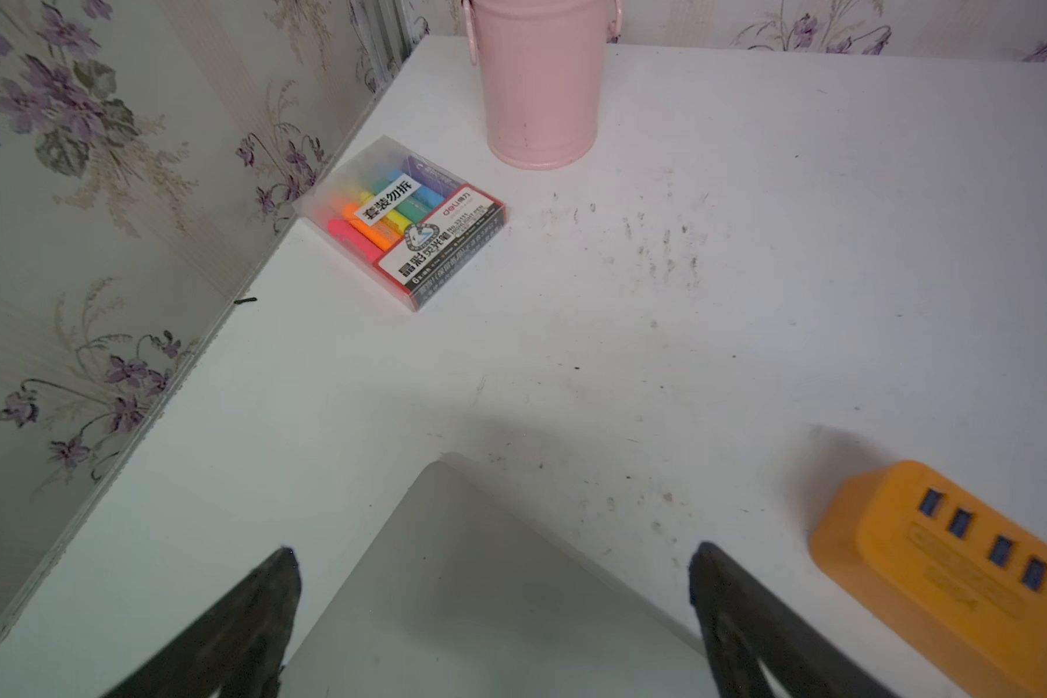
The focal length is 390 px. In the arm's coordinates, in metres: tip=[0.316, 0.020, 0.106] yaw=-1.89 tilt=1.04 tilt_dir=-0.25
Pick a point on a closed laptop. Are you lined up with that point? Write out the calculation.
Closed laptop: at (476, 592)
Spot straight below the gripper: (525, 586)
Error right in the picture ≈ -0.023 m
Error up in the picture ≈ -0.002 m
Picture right, in the arm's axes = (cos(yaw), sin(yaw)) = (cos(-1.89), sin(-1.89)) = (-0.314, -0.949)
Picture up, in the arm's axes = (-sin(yaw), cos(yaw)) = (0.949, -0.314)
Move = error right × picture right + error up × picture up = -0.023 × (-0.314, -0.949) + (-0.002) × (0.949, -0.314) = (0.005, 0.022) m
Target = tip + move = (0.316, 0.020) + (0.005, 0.022) = (0.321, 0.042) m
Distance to move = √(0.005² + 0.022²) = 0.023 m
Lined up (within 0.02 m)? 0.023 ≥ 0.02, so no
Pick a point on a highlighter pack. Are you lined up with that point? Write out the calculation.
Highlighter pack: at (411, 223)
Spot straight below the gripper: (525, 586)
Error right in the picture ≈ -0.077 m
Error up in the picture ≈ 0.219 m
Picture right, in the arm's axes = (cos(yaw), sin(yaw)) = (cos(-1.89), sin(-1.89)) = (-0.314, -0.949)
Picture up, in the arm's axes = (-sin(yaw), cos(yaw)) = (0.949, -0.314)
Move = error right × picture right + error up × picture up = -0.077 × (-0.314, -0.949) + 0.219 × (0.949, -0.314) = (0.232, 0.004) m
Target = tip + move = (0.316, 0.020) + (0.232, 0.004) = (0.548, 0.024) m
Distance to move = √(0.232² + 0.004²) = 0.232 m
Lined up (within 0.02 m)? 0.232 ≥ 0.02, so no
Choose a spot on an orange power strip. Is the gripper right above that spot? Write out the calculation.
Orange power strip: at (942, 574)
Spot straight below the gripper: (525, 586)
Error right in the picture ≈ 0.151 m
Error up in the picture ≈ 0.001 m
Picture right, in the arm's axes = (cos(yaw), sin(yaw)) = (cos(-1.89), sin(-1.89)) = (-0.314, -0.949)
Picture up, in the arm's axes = (-sin(yaw), cos(yaw)) = (0.949, -0.314)
Move = error right × picture right + error up × picture up = 0.151 × (-0.314, -0.949) + 0.001 × (0.949, -0.314) = (-0.046, -0.144) m
Target = tip + move = (0.316, 0.020) + (-0.046, -0.144) = (0.270, -0.124) m
Distance to move = √((-0.046)² + (-0.144)²) = 0.151 m
Lined up (within 0.02 m)? 0.151 ≥ 0.02, so no
